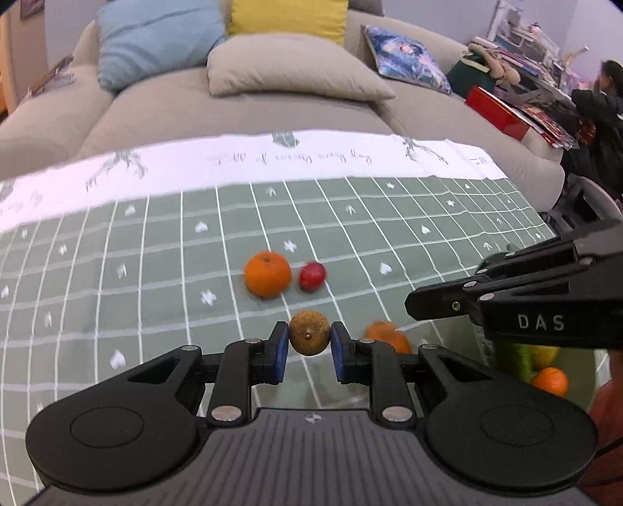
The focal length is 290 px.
Question: The small brown fruit at column 308, row 338 is how far from the red fruit at column 312, row 275? In centimetres, please.
Answer: Approx. 13.0cm

Question: Does the red fruit at column 312, row 275 have a width larger than 1cm?
Answer: Yes

Question: how far away is the red fruit at column 312, row 275 from the camera in this shot
In centimetres, please.
Answer: Approx. 27.7cm

Question: checking depth order, the small brown fruit at column 308, row 338 or the green checked cloth at column 156, row 273 nearer the camera?
Answer: The small brown fruit

Question: Range to the grey sofa at column 241, row 101? In centimetres, please.
Answer: Approx. 54.7cm

